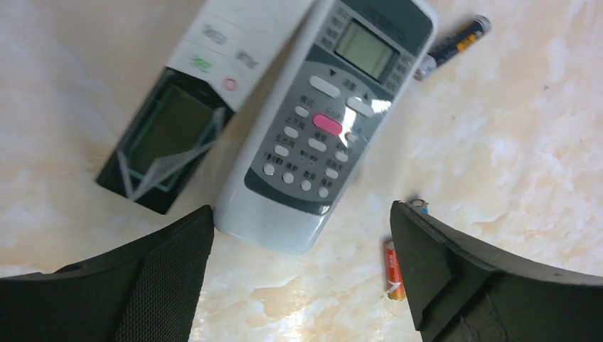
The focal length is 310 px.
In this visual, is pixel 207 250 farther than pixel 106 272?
Yes

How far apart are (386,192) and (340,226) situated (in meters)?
0.03

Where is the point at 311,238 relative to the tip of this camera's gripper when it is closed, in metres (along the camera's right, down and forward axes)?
(0.003, 0.014, 0.005)

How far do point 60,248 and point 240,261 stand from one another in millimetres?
84

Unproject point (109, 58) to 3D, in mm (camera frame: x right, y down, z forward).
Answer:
(-77, -44, 119)

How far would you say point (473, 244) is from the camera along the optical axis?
0.11m

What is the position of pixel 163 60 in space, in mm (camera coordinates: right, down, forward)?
(-58, -45, 124)

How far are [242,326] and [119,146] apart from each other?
0.13m

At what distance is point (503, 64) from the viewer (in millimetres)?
167

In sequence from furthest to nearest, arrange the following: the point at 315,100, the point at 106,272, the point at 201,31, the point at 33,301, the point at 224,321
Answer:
1. the point at 224,321
2. the point at 315,100
3. the point at 201,31
4. the point at 106,272
5. the point at 33,301

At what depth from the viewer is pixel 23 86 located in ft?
0.38

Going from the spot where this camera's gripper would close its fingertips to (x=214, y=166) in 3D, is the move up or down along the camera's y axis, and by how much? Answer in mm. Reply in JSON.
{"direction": "up", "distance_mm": 22}

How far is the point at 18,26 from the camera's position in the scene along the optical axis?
109 millimetres

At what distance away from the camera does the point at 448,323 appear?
95 millimetres

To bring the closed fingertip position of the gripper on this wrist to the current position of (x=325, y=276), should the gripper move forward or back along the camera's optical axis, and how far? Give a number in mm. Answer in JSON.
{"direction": "forward", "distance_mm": 38}

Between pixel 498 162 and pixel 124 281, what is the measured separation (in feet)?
0.68

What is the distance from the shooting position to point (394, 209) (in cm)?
16.0

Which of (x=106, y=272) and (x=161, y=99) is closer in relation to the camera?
(x=106, y=272)

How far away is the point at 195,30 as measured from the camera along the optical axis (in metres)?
0.10

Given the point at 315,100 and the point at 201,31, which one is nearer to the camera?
the point at 201,31

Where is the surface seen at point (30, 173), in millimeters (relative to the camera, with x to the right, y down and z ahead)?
(-115, 1, 126)

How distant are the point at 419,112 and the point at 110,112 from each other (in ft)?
0.48

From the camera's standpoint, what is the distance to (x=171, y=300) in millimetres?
96

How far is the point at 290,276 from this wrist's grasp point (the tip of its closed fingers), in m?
0.05

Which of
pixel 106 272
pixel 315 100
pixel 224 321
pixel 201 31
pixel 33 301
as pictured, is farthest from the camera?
pixel 224 321

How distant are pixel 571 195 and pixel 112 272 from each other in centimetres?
28.3

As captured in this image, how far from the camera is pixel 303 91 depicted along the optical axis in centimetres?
12.7
